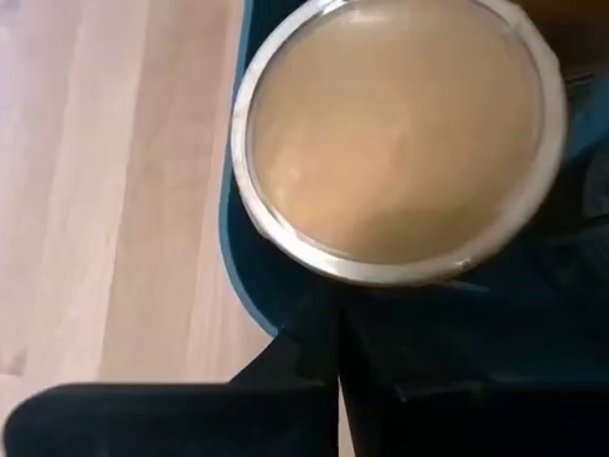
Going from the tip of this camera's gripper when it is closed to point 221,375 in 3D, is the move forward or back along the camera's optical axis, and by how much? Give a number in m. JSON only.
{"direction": "forward", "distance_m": 0.079}

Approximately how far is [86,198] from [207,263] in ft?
0.260

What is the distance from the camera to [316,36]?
3.52 inches

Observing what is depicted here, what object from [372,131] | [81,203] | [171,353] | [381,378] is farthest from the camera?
[81,203]

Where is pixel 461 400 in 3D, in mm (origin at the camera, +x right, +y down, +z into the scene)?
(15, 17, 41)

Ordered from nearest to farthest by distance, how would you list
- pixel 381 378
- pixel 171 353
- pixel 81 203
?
pixel 381 378, pixel 171 353, pixel 81 203

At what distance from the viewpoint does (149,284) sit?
0.663ft

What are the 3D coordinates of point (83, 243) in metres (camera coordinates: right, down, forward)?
(-0.117, 0.008, 0.213)

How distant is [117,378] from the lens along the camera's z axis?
0.653ft

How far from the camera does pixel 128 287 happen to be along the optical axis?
20.4cm

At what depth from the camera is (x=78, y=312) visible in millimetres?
208

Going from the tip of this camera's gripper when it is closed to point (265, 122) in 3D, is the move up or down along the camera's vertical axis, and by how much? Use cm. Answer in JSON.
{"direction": "up", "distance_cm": 4.3}

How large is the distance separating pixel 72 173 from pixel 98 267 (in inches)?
2.17

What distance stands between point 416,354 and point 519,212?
33 millimetres

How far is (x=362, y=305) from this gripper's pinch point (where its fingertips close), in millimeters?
23

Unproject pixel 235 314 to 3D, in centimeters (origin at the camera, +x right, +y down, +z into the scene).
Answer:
(-3.2, 4.0, 19.2)

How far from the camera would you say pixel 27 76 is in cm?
23.5

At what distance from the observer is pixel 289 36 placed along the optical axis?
0.090 m

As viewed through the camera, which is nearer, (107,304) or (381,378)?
(381,378)

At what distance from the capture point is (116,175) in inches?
8.43

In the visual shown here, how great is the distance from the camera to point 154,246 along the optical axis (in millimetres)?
204

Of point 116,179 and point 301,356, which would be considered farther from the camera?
point 116,179

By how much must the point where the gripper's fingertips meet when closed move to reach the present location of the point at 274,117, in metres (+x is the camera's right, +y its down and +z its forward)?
(-0.013, -0.044, -0.019)

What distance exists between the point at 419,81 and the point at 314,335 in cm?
5.5

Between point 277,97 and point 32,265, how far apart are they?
197 millimetres
